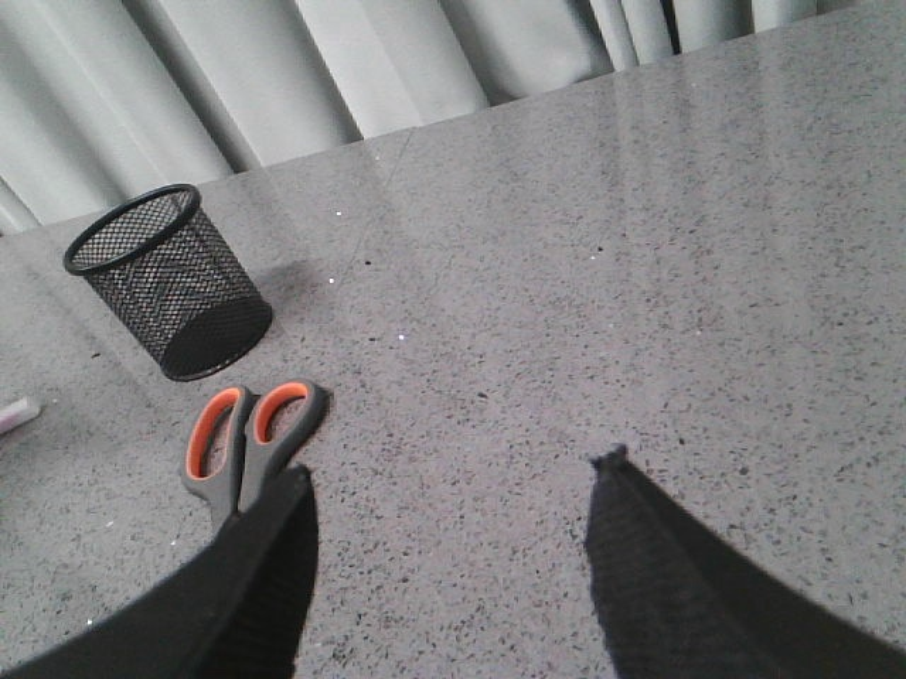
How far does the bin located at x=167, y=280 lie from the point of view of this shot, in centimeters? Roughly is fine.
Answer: 42 cm
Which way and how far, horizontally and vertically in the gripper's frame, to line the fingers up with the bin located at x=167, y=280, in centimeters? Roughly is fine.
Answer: 17 cm left; 5 cm down
